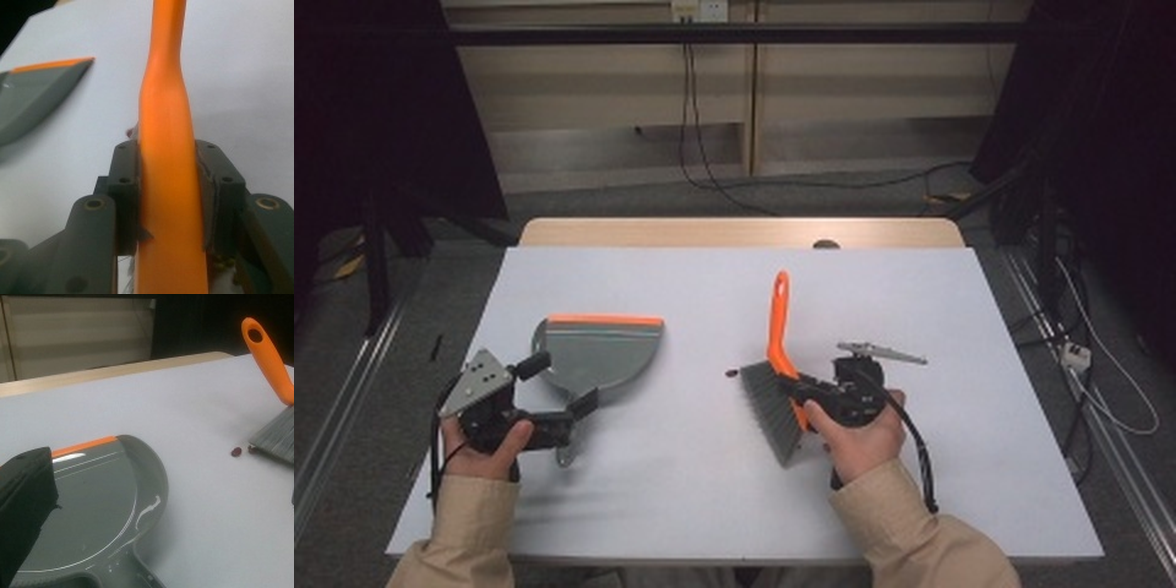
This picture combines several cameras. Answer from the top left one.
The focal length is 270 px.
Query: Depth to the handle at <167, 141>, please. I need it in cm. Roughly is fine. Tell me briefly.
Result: In camera coordinates, the handle at <167, 141> has a depth of 9 cm.
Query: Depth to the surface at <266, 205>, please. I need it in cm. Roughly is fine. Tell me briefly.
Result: In camera coordinates, the surface at <266, 205> has a depth of 7 cm.
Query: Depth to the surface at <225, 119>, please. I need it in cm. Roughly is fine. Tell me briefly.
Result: In camera coordinates, the surface at <225, 119> has a depth of 17 cm.
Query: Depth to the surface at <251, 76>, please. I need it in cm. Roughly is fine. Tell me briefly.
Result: In camera coordinates, the surface at <251, 76> has a depth of 18 cm.
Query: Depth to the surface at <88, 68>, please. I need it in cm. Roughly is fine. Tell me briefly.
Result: In camera coordinates, the surface at <88, 68> has a depth of 30 cm.
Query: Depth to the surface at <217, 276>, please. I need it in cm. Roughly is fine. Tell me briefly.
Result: In camera coordinates, the surface at <217, 276> has a depth of 10 cm.
